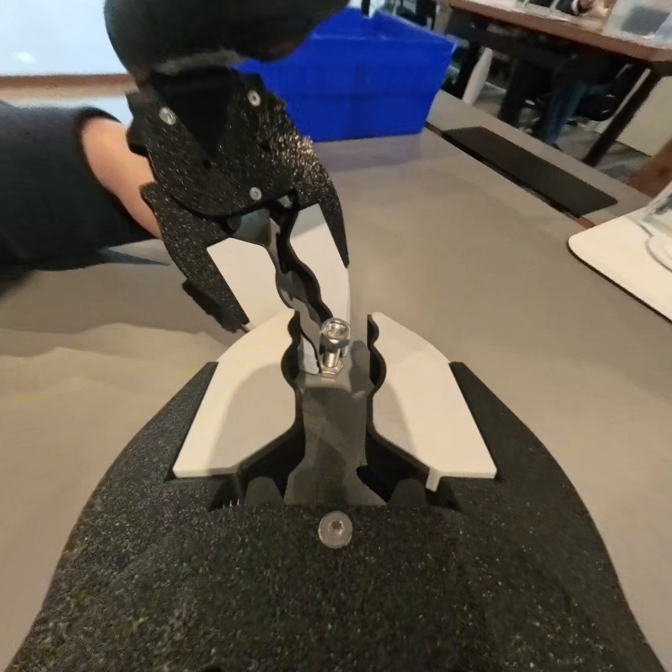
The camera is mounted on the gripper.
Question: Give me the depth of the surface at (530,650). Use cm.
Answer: 3.7

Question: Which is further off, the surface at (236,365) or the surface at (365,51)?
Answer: surface at (365,51)

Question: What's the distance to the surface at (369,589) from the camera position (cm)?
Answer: 4.2

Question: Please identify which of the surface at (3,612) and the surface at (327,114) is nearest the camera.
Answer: surface at (3,612)

